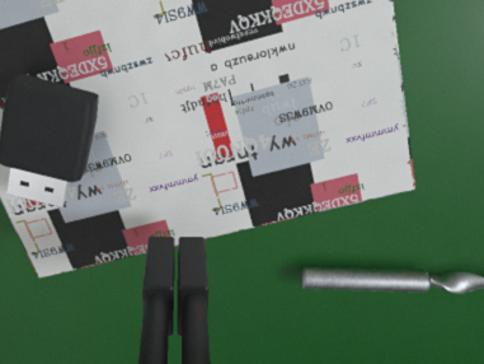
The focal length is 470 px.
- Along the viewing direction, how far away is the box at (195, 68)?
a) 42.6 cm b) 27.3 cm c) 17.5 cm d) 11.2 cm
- d) 11.2 cm
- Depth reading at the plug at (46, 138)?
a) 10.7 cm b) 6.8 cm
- a) 10.7 cm
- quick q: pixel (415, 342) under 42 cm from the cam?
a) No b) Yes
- b) Yes
